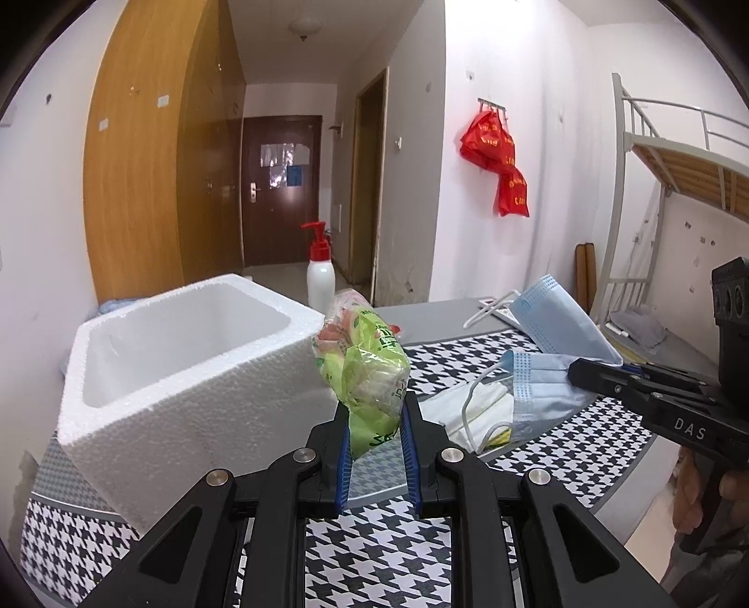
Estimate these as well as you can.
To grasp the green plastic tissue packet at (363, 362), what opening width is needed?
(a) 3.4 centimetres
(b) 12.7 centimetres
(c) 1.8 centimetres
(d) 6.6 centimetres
(a)
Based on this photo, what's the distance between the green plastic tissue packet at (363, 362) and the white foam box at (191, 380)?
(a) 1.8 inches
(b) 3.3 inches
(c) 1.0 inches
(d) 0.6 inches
(b)
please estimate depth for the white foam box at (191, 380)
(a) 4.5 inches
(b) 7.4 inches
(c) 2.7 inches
(a)
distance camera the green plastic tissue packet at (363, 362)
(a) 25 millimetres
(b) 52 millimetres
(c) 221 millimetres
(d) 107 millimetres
(d)
